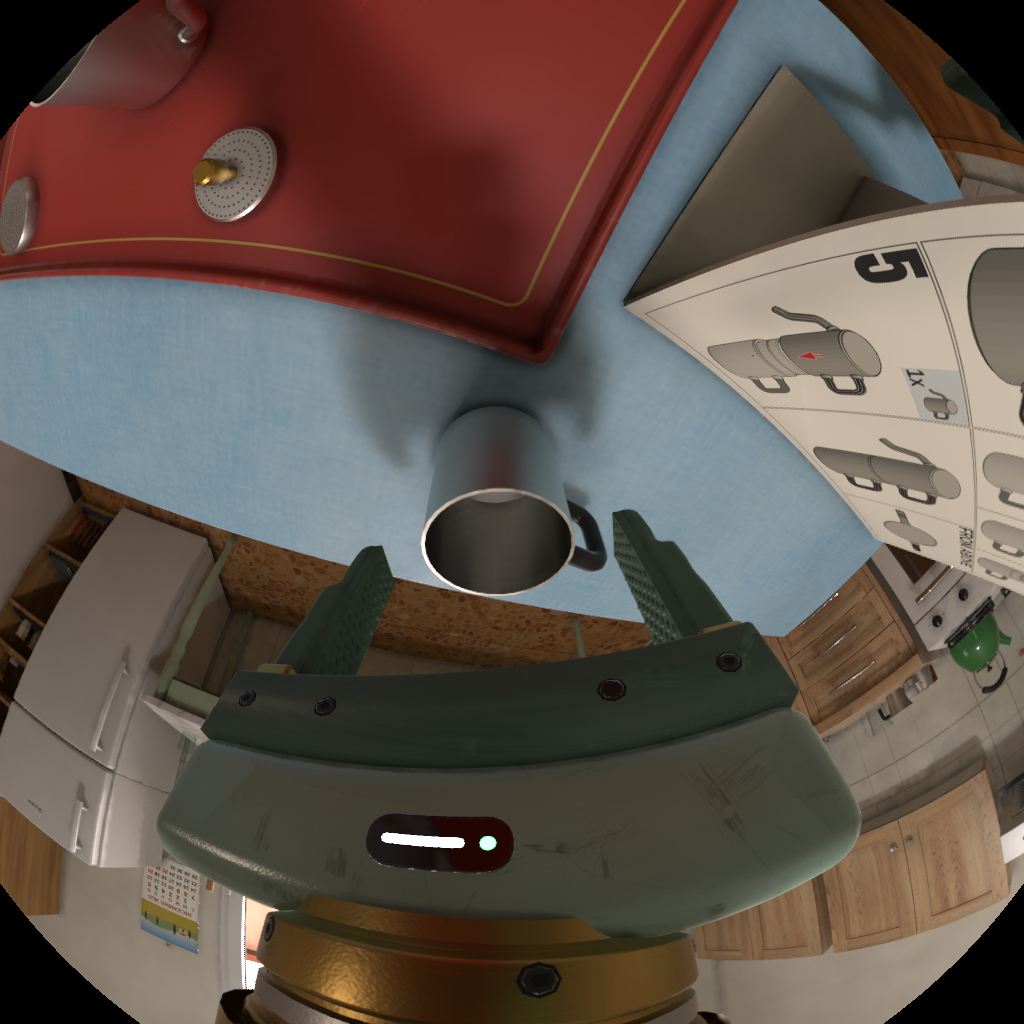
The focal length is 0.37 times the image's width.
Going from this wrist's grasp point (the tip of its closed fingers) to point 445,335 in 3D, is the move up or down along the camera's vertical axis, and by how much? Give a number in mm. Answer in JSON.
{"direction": "up", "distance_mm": 103}

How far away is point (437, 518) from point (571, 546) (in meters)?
0.07

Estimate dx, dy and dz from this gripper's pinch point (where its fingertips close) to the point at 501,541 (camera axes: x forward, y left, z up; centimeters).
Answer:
(6.4, 0.0, -0.1)

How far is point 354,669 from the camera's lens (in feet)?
0.35

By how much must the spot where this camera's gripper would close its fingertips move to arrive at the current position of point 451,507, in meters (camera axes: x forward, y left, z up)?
(0.066, 0.029, 0.018)

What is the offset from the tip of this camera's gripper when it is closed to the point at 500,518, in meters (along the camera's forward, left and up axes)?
(0.079, 0.001, 0.012)

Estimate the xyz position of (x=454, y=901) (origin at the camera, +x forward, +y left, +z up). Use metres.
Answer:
(0.026, 0.006, -0.043)

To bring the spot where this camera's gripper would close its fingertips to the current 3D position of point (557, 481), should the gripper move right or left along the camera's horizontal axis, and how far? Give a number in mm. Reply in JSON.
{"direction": "right", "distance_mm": 26}

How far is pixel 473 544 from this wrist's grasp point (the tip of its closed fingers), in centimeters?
6.0

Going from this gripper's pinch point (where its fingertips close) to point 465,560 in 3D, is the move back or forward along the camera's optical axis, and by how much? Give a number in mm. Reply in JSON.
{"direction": "forward", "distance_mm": 46}

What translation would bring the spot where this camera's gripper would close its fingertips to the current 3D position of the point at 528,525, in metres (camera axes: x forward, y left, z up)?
(0.067, -0.015, 0.008)

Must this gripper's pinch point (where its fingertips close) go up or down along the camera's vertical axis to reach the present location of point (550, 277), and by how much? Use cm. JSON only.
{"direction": "up", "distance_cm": 12.3}

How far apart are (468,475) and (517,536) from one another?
7.1 centimetres

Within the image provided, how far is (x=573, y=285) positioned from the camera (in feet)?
0.48

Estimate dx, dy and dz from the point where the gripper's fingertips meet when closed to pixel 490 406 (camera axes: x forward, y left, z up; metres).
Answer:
(0.050, 0.006, 0.073)

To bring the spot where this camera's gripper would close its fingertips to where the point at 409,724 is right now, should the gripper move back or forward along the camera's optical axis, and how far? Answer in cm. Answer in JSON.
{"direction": "back", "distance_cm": 9.8}

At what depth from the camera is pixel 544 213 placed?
0.13m

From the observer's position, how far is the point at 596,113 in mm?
97

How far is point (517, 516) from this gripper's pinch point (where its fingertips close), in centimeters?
7.8
